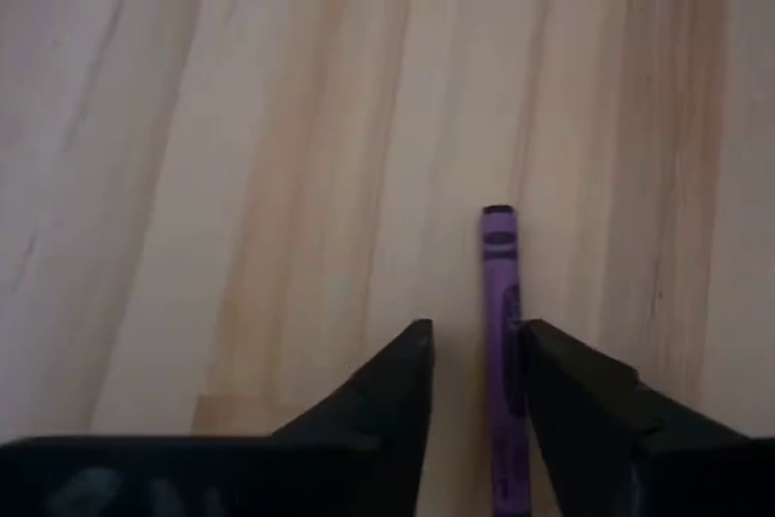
Operator: How far is the purple crayon at (500, 273) from the fingertips, broken down into sideways, up-down and forward-back? Use metres. No need to be exact. Leave out the unit. Use signs: + is right and up and forward.
Robot: [0.00, 0.02, 0.00]
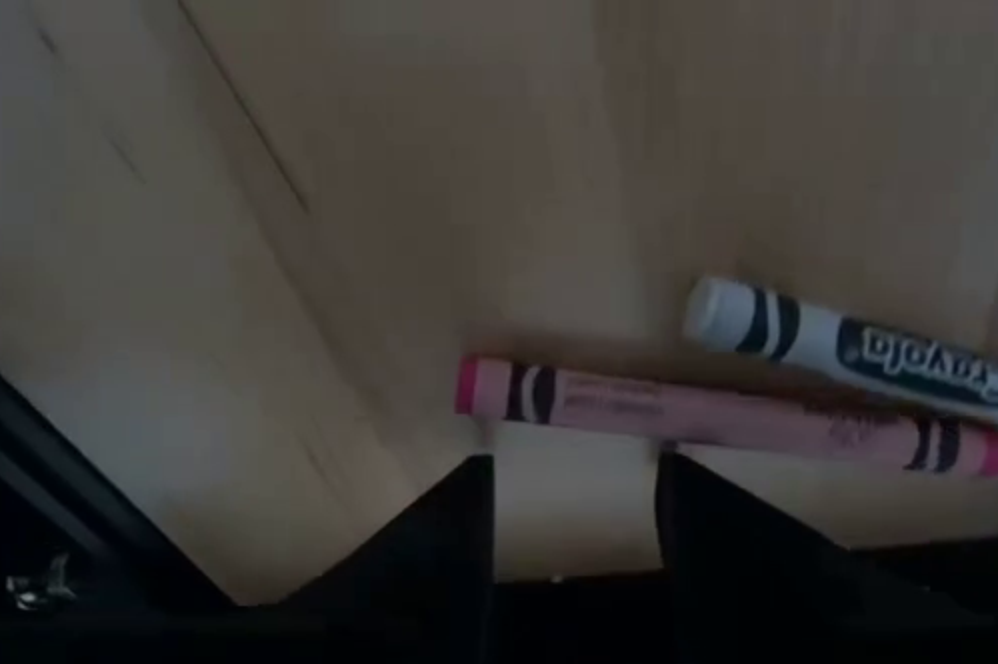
Operator: How far is the white crayon at (917, 369) from the fingertips, broken down into sideways, up-down and forward-back? Use metres. No need to be exact. Leave out the unit. Use signs: + is right and up and forward.
Robot: [0.04, 0.03, -0.02]
